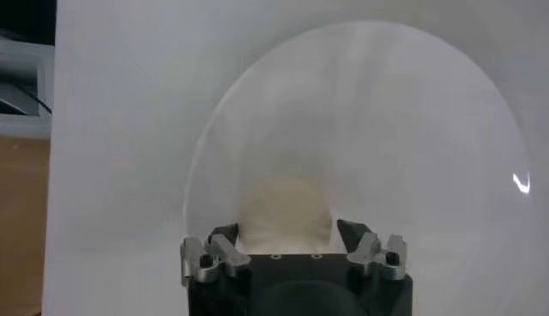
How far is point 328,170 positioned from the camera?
0.254m

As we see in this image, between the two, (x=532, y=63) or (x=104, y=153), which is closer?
(x=104, y=153)

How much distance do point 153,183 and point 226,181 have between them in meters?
0.061

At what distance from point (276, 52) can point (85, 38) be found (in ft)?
0.496

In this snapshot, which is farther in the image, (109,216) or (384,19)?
(384,19)

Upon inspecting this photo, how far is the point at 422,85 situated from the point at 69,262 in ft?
1.085

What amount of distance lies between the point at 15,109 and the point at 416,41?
912mm

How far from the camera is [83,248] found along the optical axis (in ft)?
0.740

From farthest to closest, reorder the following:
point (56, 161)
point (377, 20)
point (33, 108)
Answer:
point (33, 108)
point (377, 20)
point (56, 161)

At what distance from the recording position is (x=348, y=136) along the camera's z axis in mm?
254

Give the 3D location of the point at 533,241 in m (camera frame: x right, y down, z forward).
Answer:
(0.270, 0.085, 0.298)

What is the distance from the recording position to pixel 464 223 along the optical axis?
0.274 meters

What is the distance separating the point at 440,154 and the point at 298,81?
0.154 m

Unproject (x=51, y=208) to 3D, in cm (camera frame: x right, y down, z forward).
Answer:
(-17.7, 3.7, 22.1)

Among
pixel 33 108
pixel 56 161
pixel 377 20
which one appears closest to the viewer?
pixel 56 161

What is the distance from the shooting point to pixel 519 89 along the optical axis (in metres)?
0.285

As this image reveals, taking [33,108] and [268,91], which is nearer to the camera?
[268,91]

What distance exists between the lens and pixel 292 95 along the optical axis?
236 mm

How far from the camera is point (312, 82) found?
9.33 inches

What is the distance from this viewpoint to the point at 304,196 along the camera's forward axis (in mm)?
237

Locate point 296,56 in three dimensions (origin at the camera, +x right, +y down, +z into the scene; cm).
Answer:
(1.5, -8.3, 22.6)

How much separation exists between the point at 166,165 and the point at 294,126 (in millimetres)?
111

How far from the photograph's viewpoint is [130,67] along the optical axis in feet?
0.749
